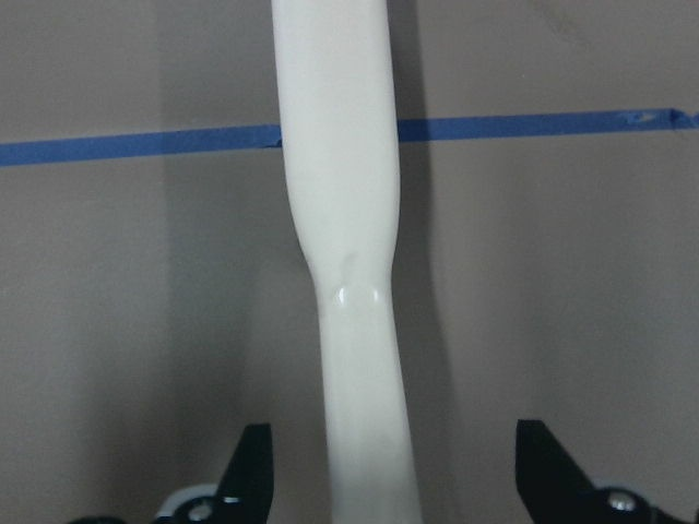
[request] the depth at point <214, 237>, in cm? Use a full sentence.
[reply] Relative to the camera, point <214, 237> sits at a depth of 21.3 centimetres.
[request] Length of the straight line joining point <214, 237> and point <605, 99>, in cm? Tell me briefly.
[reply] Straight-line distance, point <214, 237> to point <605, 99>: 18.2 centimetres.
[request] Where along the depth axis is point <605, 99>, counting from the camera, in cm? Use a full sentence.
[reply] From the viewpoint of this photo, point <605, 99> is 22.5 centimetres away.
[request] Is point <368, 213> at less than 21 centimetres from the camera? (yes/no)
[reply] yes
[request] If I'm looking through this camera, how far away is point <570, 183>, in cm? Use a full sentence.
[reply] Measured from the camera, point <570, 183> is 22.0 centimetres away.
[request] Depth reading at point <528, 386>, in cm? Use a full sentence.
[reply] From the look of it, point <528, 386> is 20.9 centimetres from the camera.
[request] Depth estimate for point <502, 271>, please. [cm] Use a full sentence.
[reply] Point <502, 271> is at a depth of 21.4 centimetres.
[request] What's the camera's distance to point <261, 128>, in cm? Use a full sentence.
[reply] From the lens, point <261, 128> is about 21.9 centimetres away.
